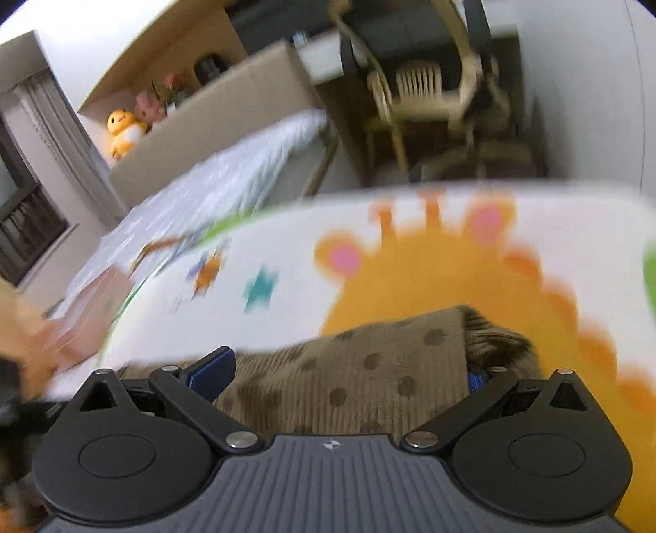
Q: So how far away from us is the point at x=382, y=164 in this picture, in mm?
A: It's about 1566 mm away.
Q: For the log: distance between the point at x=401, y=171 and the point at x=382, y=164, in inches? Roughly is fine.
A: roughly 7 in
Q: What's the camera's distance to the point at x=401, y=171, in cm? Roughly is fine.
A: Looks like 143 cm.
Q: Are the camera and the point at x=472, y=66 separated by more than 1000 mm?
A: nope
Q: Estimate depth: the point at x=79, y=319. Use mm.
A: 399 mm from the camera.
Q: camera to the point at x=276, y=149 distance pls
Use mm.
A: Roughly 800 mm from the viewpoint.
